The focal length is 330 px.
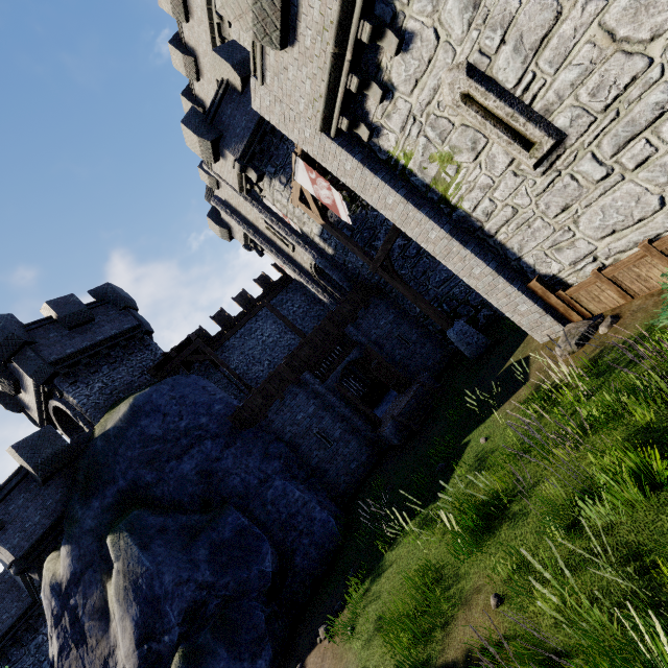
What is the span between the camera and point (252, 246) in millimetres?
22969

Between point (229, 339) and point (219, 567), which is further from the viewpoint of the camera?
point (229, 339)

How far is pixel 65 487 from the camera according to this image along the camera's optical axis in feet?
43.9

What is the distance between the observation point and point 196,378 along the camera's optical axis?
16062mm

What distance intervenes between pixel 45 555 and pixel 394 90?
20269mm

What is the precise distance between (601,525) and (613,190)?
18.6ft

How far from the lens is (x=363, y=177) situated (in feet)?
29.9

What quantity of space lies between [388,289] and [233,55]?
12.7m

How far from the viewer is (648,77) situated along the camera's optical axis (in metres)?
4.89

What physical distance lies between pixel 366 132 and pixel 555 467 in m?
8.29

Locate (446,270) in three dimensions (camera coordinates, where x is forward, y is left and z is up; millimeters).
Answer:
(15133, -5084, 2861)

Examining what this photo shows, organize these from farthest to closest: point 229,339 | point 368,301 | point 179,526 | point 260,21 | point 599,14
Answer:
1. point 229,339
2. point 368,301
3. point 179,526
4. point 260,21
5. point 599,14

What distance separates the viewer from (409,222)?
30.1 ft

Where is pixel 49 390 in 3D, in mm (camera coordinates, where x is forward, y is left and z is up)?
(15930, 13565, -2713)

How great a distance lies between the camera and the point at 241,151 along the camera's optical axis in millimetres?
16297

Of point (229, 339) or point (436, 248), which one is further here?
point (229, 339)

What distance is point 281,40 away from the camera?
7551mm

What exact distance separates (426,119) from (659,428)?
7.09m

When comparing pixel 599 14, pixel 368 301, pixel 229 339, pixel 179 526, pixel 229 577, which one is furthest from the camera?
pixel 229 339

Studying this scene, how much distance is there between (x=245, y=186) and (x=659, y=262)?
1705cm

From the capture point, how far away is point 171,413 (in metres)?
13.6

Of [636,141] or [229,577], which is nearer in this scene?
[636,141]

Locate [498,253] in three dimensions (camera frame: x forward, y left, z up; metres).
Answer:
(8.59, -4.23, 2.08)
